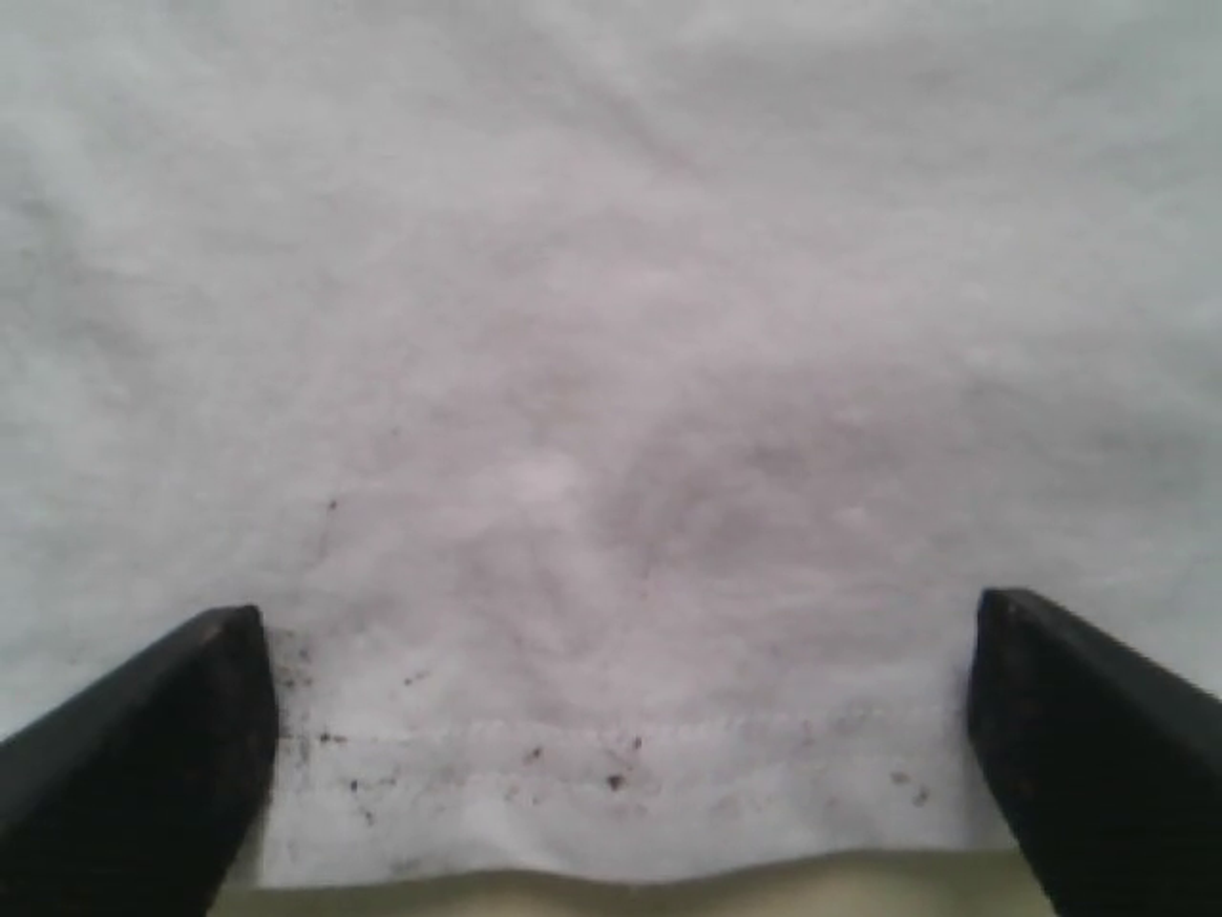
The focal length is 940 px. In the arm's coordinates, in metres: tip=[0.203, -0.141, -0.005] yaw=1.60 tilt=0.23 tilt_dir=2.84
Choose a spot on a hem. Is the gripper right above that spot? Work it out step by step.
Hem: at (611, 831)
Spot straight below the gripper: (618, 655)
Offset right in the image ≈ -0.001 m
Offset up in the image ≈ -0.021 m
Image right, in the arm's axes = (cos(yaw), sin(yaw)) = (cos(1.60), sin(1.60)) = (-0.029, 1.000)
Image up, in the arm's axes = (-sin(yaw), cos(yaw)) = (-1.000, -0.029)
Move = offset right × image right + offset up × image up = -0.001 × (-0.029, 1.000) + (-0.021) × (-1.000, -0.029) = (0.021, 0.000) m
Target = tip + move = (0.203, -0.141) + (0.021, 0.000) = (0.224, -0.141) m
Length of the move = √(0.021² + 0.000²) = 0.021 m
Lined up (within 0.02 m)? 0.021 ≥ 0.02, so no
